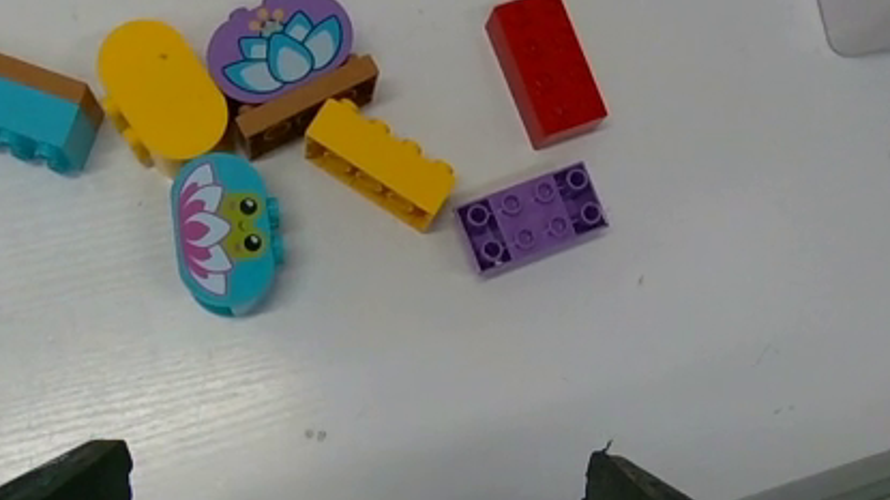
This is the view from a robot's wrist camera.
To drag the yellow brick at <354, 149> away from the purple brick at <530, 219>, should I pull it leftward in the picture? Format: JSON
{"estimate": "yes"}
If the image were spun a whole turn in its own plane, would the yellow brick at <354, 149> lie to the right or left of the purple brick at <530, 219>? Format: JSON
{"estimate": "left"}
